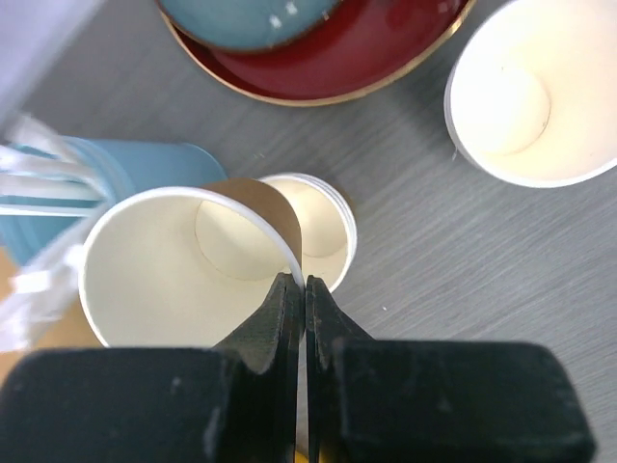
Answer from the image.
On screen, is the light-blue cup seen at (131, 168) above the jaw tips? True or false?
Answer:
True
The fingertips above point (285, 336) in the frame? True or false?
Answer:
True
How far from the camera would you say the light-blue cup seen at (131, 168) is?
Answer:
About 25.2 cm
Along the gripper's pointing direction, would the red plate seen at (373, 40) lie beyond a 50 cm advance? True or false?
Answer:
False
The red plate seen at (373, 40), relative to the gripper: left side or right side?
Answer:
Right
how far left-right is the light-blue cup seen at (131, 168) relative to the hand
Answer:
11.5 cm to the left
